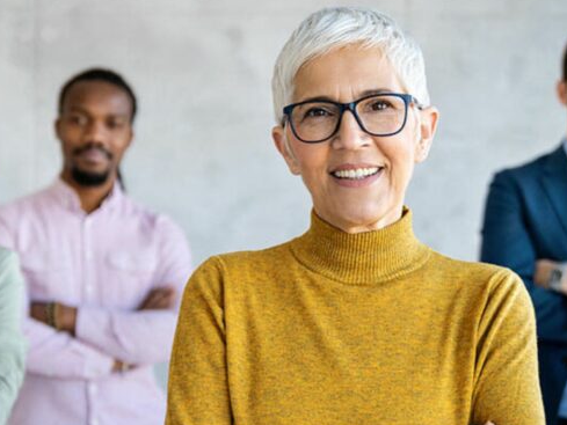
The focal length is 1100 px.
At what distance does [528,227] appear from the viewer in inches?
130

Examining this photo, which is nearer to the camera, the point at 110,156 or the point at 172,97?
the point at 110,156

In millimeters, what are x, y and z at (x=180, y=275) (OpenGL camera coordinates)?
(-344, -209, -3666)

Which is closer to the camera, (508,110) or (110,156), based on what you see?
(110,156)

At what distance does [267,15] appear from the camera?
5.55 metres

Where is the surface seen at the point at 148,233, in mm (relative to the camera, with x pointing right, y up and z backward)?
(-458, -71, -3748)

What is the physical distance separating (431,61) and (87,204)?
2.40m

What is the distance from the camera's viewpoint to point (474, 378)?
1.86m

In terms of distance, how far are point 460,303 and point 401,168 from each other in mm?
252

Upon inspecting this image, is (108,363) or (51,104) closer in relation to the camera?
(108,363)

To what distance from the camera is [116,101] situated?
3864mm

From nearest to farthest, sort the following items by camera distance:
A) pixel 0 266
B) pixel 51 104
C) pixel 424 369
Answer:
pixel 424 369 → pixel 0 266 → pixel 51 104

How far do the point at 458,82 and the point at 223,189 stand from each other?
1.30m

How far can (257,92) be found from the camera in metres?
5.56

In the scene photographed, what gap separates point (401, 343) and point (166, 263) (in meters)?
1.92

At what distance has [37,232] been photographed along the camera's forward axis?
370 centimetres

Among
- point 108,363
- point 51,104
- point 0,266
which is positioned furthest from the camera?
point 51,104

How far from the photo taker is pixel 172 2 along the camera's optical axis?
5.53m

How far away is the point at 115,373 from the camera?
138 inches

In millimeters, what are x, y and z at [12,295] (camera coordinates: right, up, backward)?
(-673, -207, -2716)

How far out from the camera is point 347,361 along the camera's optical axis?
185 centimetres

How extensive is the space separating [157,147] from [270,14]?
0.88 m

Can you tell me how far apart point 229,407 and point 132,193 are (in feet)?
12.1
